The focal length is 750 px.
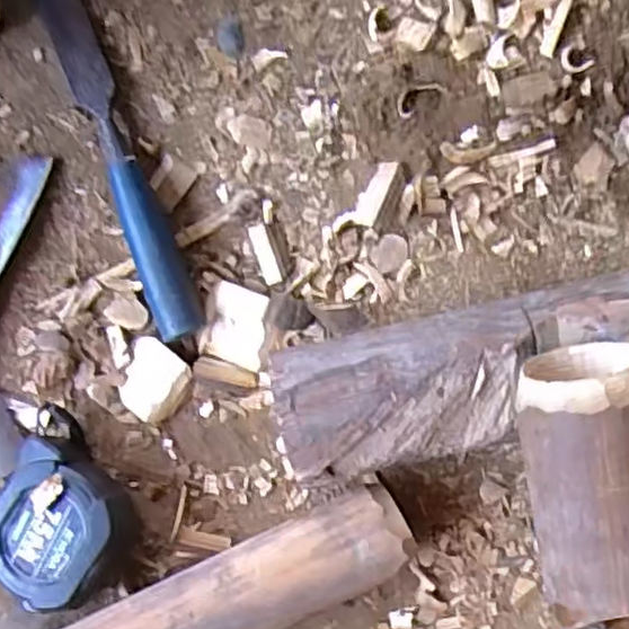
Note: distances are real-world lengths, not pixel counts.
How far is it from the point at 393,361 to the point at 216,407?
0.396 feet

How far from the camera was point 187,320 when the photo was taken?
41.7 cm

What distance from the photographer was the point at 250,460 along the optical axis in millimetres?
431

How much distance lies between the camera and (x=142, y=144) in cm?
43.3

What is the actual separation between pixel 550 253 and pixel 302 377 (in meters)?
0.16

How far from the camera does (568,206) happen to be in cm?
42.3

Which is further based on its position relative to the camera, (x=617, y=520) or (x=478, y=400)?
(x=478, y=400)

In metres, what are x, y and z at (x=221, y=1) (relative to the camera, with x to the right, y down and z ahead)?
(-0.051, -0.166, 0.428)

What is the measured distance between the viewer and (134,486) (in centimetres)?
43.2

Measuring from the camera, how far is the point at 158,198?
0.43m

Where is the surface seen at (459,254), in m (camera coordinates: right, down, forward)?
(0.079, -0.032, 0.421)

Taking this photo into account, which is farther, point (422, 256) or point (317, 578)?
point (422, 256)

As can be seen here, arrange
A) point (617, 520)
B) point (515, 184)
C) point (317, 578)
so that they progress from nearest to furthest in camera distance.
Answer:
1. point (617, 520)
2. point (317, 578)
3. point (515, 184)

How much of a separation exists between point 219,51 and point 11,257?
16.5cm

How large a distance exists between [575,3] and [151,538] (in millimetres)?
368

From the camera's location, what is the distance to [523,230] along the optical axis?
1.385 feet

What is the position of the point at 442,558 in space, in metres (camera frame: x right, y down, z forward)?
(0.073, 0.140, 0.419)

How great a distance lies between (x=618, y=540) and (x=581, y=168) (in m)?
0.20

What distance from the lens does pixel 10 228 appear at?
43.4cm

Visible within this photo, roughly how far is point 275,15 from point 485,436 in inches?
9.88

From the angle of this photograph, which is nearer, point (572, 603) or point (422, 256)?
point (572, 603)

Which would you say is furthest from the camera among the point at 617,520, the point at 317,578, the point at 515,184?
the point at 515,184

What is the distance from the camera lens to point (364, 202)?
0.42 metres
